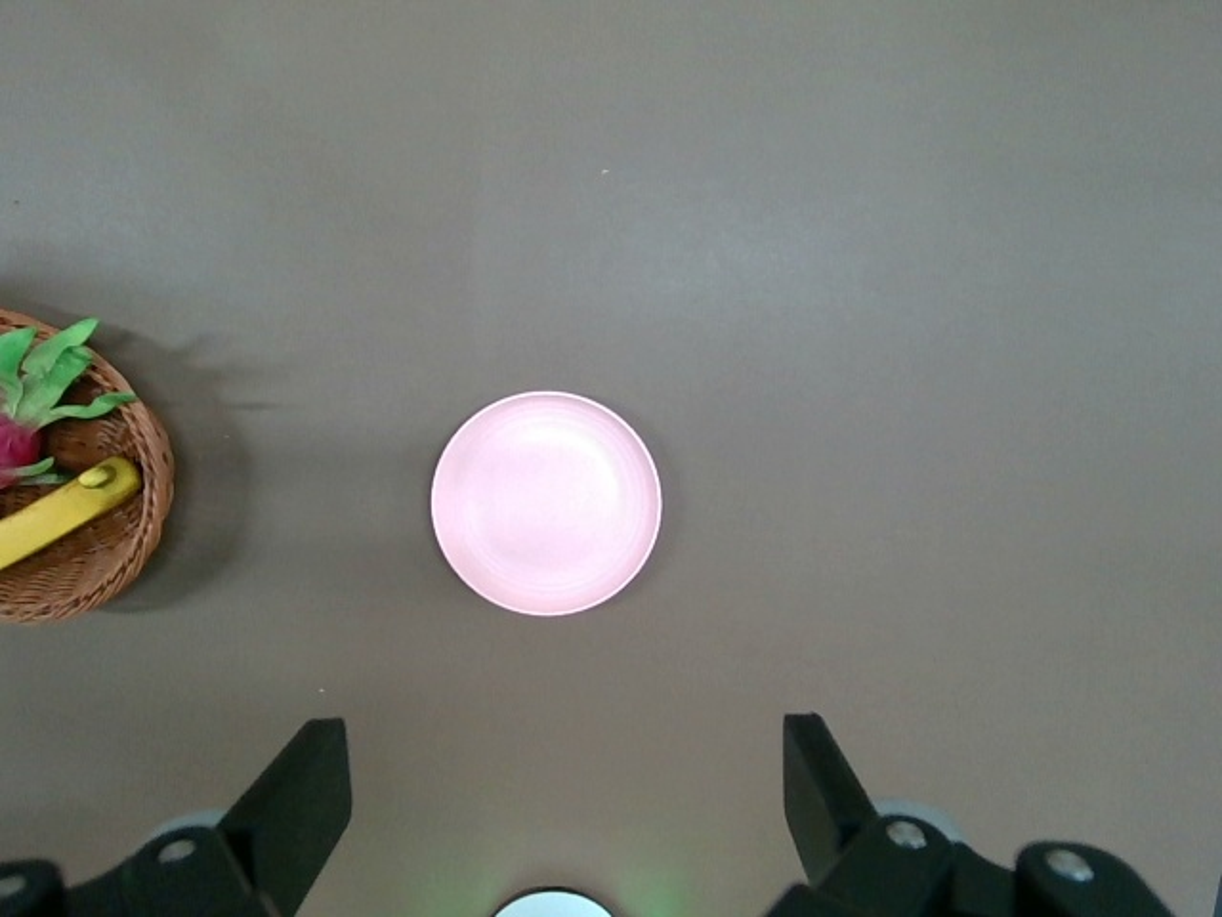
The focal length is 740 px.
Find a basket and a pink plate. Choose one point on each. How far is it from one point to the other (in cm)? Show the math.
Basket: at (90, 564), depth ≈ 62.5 cm
Pink plate: at (545, 482), depth ≈ 64.5 cm
Gap across the image ≈ 39.3 cm
Depth gap = 64.5 - 62.5 = 2.0 cm
Distance = √(gap across the image² + depth gap²) = √(39.3² + 2.0²) = 39.4 cm
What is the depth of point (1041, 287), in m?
0.638
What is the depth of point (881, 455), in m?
0.657
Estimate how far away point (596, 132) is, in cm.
60.9
